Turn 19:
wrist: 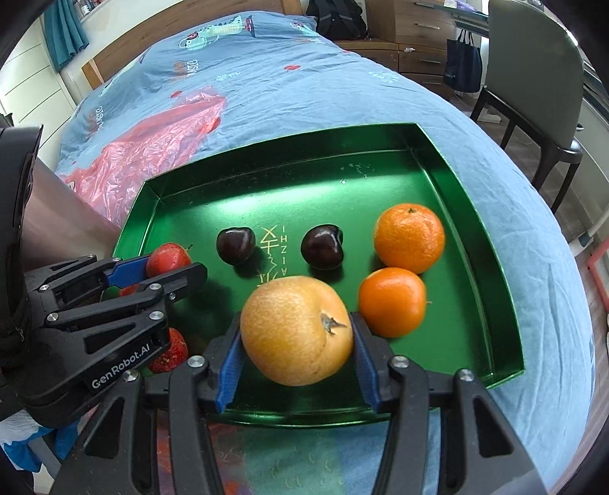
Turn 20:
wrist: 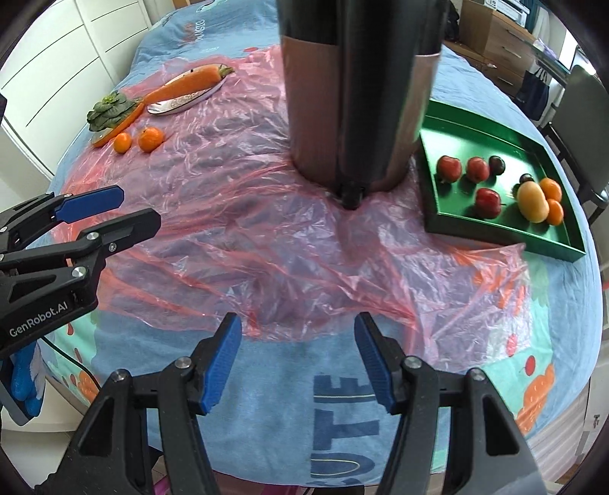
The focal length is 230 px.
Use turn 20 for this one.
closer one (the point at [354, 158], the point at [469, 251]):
the point at [354, 158]
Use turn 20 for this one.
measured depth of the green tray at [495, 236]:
17.9 cm
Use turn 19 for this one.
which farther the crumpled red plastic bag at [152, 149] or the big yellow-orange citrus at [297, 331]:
the crumpled red plastic bag
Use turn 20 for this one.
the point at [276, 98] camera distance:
28.3 cm
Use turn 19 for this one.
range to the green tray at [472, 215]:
12.4 cm
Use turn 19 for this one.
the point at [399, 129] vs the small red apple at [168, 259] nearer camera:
the small red apple at [168, 259]
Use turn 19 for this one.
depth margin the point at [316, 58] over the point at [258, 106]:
16.4 cm
